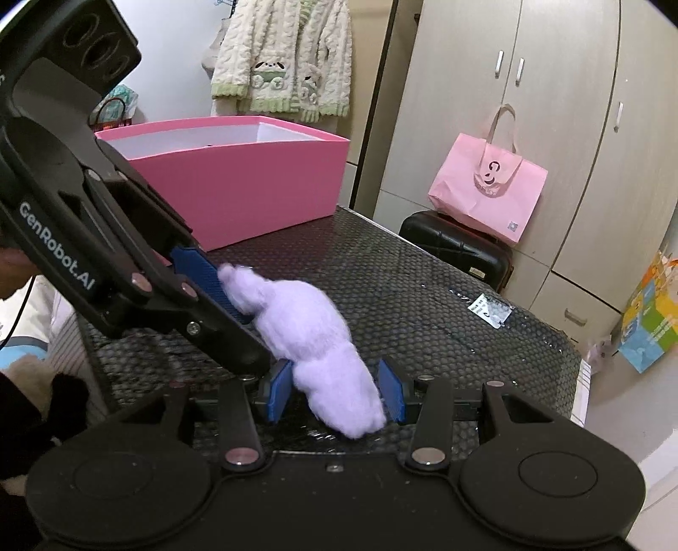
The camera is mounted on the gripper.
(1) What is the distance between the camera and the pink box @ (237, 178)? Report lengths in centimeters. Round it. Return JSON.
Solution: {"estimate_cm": 28}
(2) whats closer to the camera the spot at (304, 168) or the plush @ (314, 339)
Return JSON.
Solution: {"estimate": "plush @ (314, 339)"}
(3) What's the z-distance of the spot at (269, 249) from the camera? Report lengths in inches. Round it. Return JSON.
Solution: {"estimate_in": 13}
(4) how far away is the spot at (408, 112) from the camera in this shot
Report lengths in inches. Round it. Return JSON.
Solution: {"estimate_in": 38}
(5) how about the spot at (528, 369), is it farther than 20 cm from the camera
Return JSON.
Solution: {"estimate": true}
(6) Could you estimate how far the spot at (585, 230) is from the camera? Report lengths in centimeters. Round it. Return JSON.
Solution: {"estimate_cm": 77}
